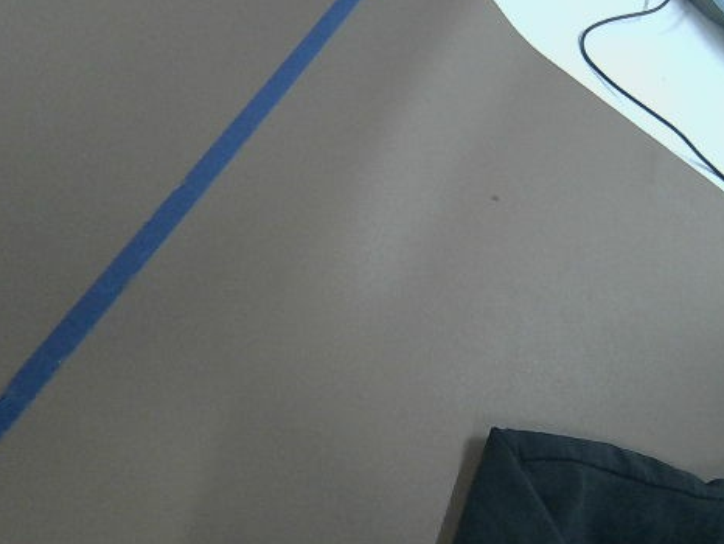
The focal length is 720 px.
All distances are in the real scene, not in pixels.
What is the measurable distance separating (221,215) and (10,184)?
0.258 ft

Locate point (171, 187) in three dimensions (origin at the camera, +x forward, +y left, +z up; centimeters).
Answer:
(30.5, 7.8, 3.5)

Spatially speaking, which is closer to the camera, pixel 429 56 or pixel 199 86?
pixel 199 86

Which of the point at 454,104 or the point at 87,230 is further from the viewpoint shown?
the point at 454,104

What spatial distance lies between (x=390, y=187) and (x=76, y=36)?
150 mm

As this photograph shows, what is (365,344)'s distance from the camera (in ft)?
1.014

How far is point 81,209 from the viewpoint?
0.946 feet

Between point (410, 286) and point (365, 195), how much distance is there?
0.160 ft

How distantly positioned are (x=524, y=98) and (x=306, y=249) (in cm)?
17.1

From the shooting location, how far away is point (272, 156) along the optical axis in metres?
0.330

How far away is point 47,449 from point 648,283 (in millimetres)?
300

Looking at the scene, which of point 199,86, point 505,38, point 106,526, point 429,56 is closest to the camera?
point 106,526

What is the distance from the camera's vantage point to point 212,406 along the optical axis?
27.5 centimetres

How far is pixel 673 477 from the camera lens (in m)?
0.336

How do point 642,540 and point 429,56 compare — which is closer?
point 642,540

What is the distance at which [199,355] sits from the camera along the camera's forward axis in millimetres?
281

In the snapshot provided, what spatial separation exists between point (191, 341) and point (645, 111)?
48.3 centimetres

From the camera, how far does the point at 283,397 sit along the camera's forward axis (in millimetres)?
286

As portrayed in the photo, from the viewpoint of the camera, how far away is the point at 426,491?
292 millimetres

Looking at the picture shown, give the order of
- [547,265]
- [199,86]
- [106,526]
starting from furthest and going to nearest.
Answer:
[547,265] → [199,86] → [106,526]

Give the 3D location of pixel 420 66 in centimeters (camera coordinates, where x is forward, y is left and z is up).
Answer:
(38.5, -3.1, 10.9)

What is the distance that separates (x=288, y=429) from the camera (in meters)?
0.282

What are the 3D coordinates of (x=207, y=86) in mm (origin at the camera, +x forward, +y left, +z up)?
(332, 69, 83)
